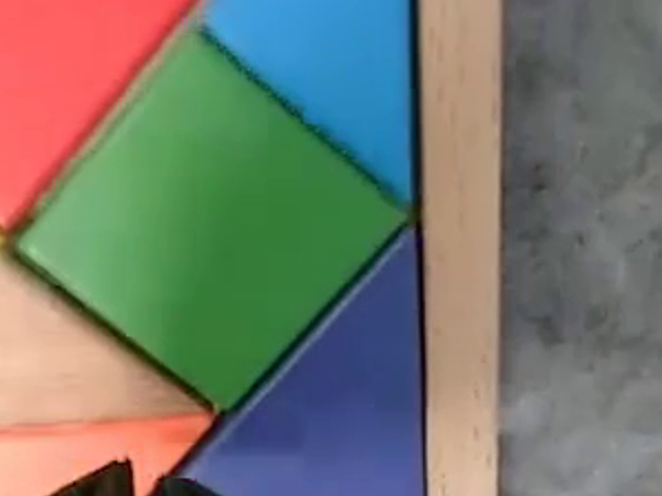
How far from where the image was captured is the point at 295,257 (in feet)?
0.46

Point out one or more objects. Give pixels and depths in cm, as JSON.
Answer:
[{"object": "wood-coloured triangle", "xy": [32, 370], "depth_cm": 14.1}, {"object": "square wooden tray", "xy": [461, 52], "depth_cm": 13.4}]

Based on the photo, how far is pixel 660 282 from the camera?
0.14m

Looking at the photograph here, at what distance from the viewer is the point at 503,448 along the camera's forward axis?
149 millimetres

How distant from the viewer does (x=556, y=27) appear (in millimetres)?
134

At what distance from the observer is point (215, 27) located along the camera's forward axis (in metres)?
0.13

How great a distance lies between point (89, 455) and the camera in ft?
0.47

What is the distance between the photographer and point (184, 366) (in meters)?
0.14

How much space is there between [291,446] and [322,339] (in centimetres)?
1.7

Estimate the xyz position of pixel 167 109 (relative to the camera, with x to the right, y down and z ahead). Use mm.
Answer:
(-22, -18, 134)

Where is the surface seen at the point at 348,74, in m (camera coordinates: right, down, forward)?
(0.002, -0.022, 0.134)

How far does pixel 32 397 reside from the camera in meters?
0.14

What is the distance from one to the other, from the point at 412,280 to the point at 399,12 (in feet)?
0.12

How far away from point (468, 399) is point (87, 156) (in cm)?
6.4
